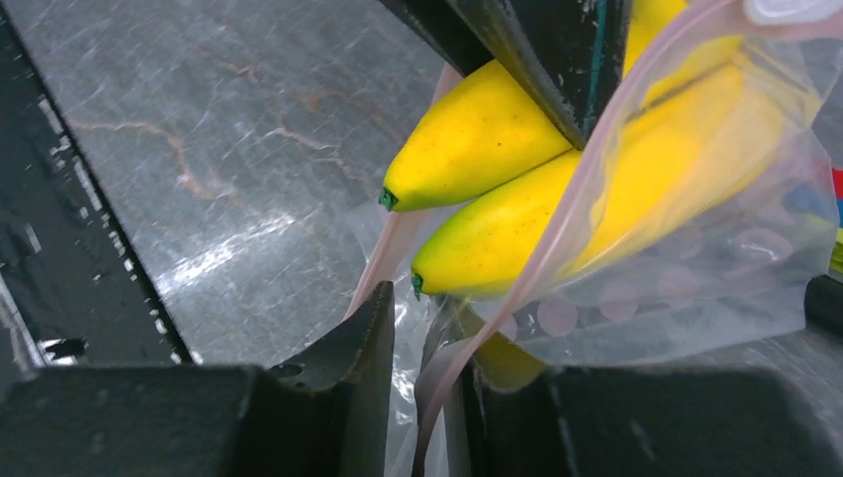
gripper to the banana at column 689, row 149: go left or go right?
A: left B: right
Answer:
B: right
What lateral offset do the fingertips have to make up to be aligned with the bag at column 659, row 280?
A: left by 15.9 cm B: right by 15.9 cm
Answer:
B: right by 15.9 cm
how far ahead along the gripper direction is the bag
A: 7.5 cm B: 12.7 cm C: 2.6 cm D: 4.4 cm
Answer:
A: 7.5 cm
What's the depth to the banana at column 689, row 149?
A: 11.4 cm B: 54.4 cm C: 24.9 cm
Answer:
A: 11.4 cm
